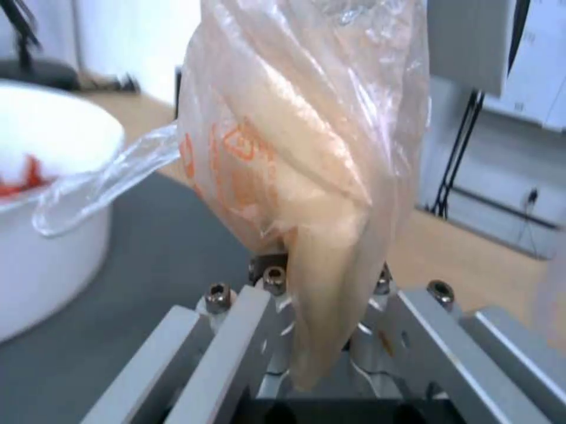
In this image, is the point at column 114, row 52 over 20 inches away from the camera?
Yes
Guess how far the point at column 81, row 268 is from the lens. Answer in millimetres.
252 millimetres
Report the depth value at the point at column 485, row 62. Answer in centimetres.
123.9 centimetres
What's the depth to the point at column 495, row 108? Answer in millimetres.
2095 millimetres
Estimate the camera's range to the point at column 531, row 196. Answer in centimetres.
231.3 centimetres
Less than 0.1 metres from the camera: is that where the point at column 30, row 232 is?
No
